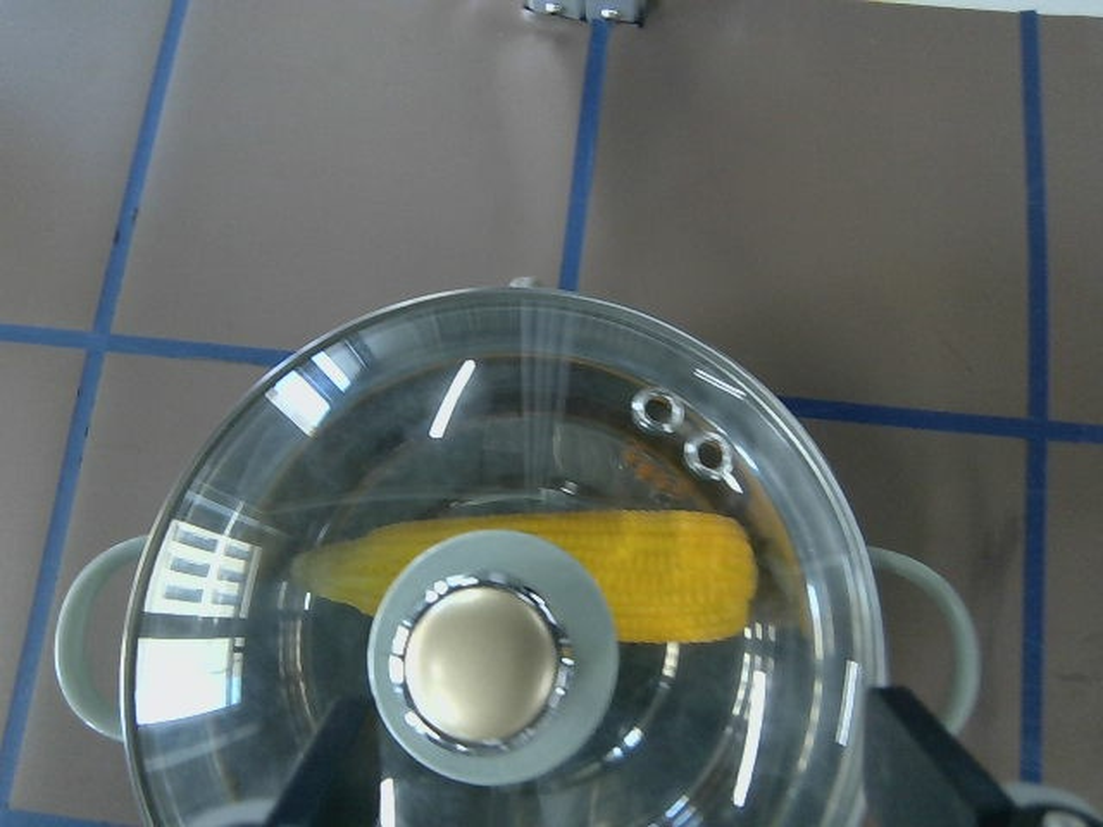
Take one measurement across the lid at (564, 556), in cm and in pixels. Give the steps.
Actual size ≈ 23.2 cm
Edges: (146, 555), (866, 558)
Apparent size = √((866 - 146)² + (558 - 555)²) = 720 px
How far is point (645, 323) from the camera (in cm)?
27.4
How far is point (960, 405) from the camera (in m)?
0.398
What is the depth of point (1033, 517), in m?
0.386
